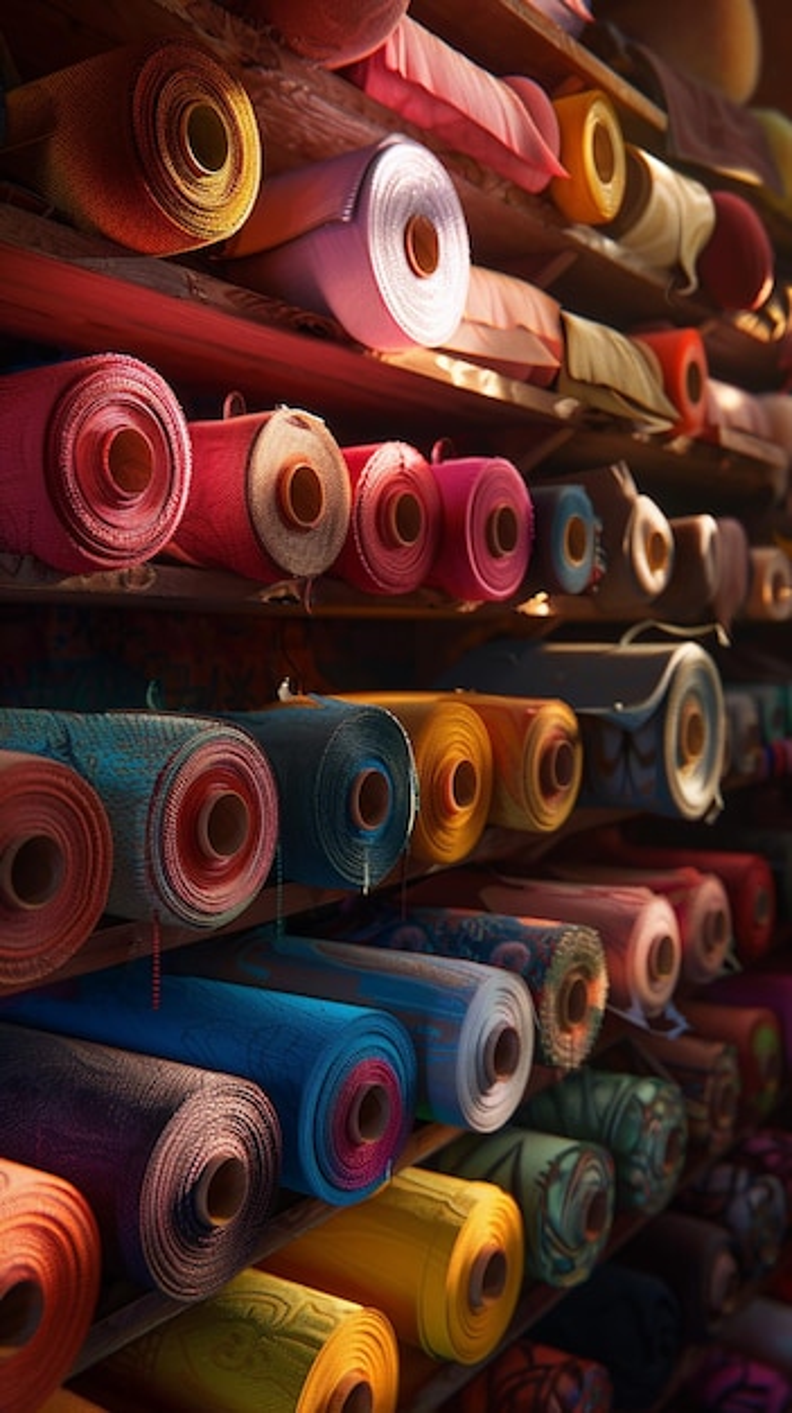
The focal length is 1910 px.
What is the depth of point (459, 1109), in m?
1.869
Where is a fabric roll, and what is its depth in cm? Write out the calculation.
Position in the image: (411, 992)
Endpoints: (190, 946), (529, 1068)
Apparent size = sqrt((529 - 190)**2 + (1068 - 946)**2) = 360 px
Physical size ~ 36.0 cm
Distance from the camera = focal length * physical size / apparent size = 1910 * 36.0 / 360 = 191.0 cm
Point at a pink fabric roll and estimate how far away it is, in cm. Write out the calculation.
Position in the image: (465, 104)
Endpoints: (375, 53), (565, 172)
Apparent size = sqrt((565 - 375)**2 + (172 - 53)**2) = 224 px
Physical size ~ 22.6 cm
Distance from the camera = focal length * physical size / apparent size = 1910 * 22.6 / 224 = 192.7 cm
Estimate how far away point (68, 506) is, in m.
1.562
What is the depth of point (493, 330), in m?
2.035
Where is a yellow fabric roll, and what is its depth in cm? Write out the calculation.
Position in the image: (423, 1260)
Endpoints: (276, 1251), (522, 1276)
Apparent size = sqrt((522 - 276)**2 + (1276 - 1251)**2) = 247 px
Physical size ~ 25.1 cm
Distance from the camera = focal length * physical size / apparent size = 1910 * 25.1 / 247 = 194.1 cm
